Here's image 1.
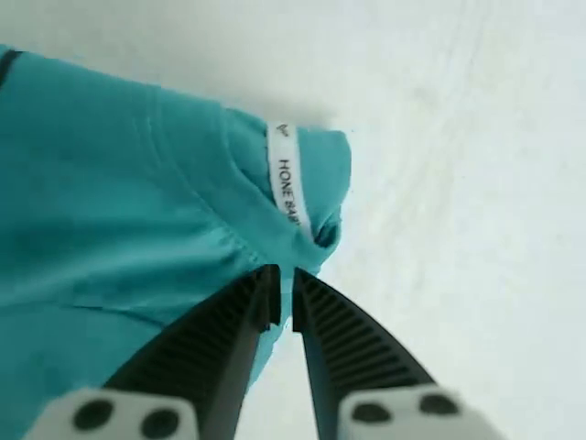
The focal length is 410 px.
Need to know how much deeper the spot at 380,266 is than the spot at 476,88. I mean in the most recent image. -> How much farther the spot at 380,266 is than the spot at 476,88 from the camera: 2.4 cm.
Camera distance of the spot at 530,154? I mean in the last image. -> The picture puts the spot at 530,154 at a depth of 15.9 cm.
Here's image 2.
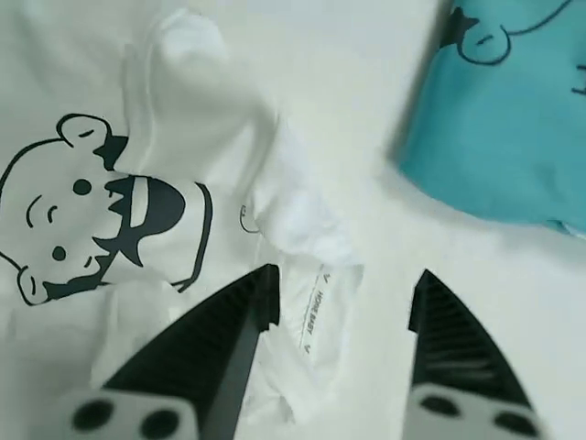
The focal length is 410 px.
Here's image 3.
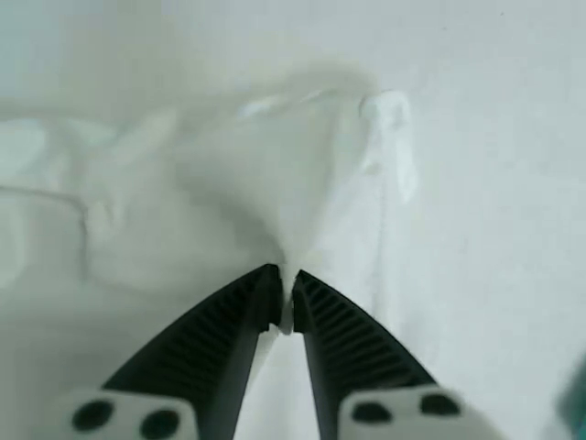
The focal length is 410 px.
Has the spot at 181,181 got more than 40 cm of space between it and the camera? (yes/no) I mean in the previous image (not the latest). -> No.
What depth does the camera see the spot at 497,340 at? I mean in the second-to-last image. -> By my estimate, the spot at 497,340 is 26.4 cm from the camera.
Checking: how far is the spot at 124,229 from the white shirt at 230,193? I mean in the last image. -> The direct distance between the spot at 124,229 and the white shirt at 230,193 works out to 4.2 cm.
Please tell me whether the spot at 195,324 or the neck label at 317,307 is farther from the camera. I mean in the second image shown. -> Of the spot at 195,324 and the neck label at 317,307, the one farther from the camera is the neck label at 317,307.
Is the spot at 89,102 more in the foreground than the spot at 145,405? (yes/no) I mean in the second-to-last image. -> No.
